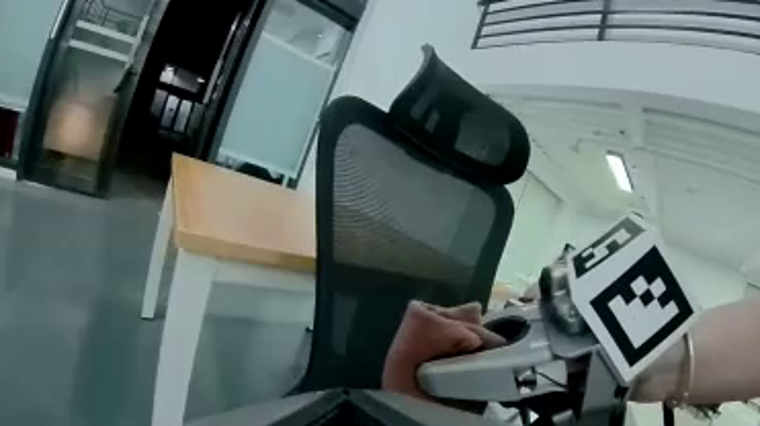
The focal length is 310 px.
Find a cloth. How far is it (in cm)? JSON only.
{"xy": [439, 338], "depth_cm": 21.6}
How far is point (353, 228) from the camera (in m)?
0.433
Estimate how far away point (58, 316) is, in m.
0.966
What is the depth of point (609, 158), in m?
2.818
